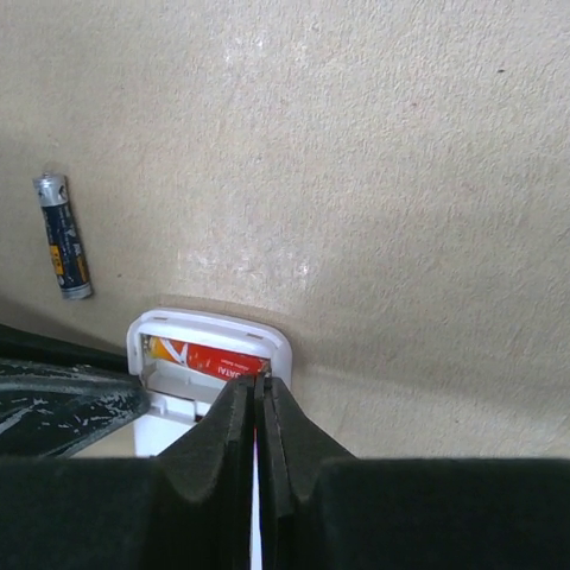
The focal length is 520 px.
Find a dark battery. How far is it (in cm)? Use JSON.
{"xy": [64, 235], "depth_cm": 16.9}
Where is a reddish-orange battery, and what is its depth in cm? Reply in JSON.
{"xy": [207, 360], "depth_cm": 16.4}
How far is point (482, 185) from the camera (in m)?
0.128
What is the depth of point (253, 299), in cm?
16.3
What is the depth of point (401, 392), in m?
0.157
